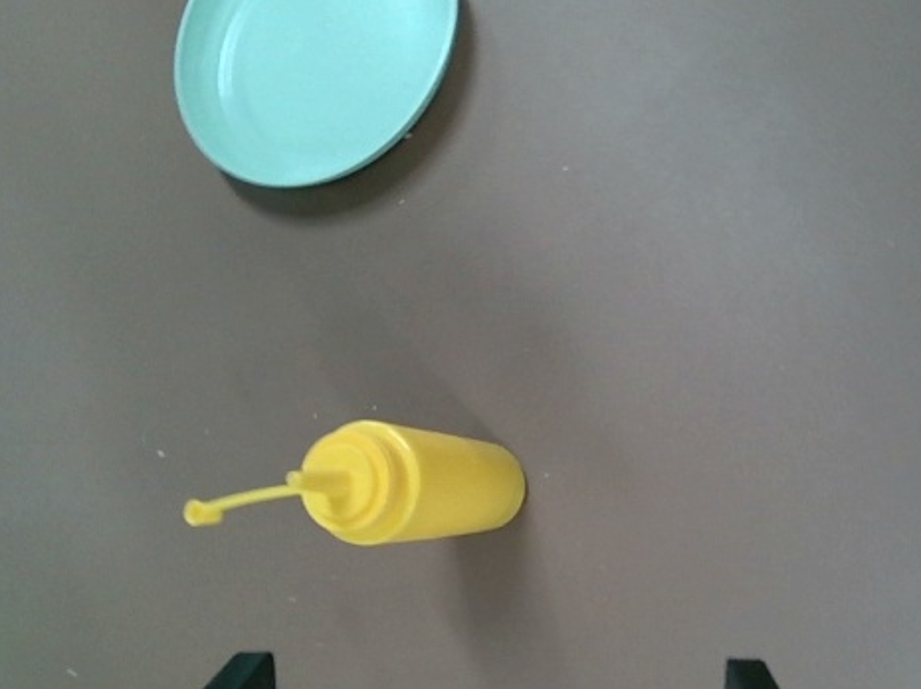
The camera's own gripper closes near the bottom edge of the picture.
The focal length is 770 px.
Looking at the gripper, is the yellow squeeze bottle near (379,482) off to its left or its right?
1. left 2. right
1.
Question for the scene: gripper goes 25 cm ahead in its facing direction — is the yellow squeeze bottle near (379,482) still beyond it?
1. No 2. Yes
1.
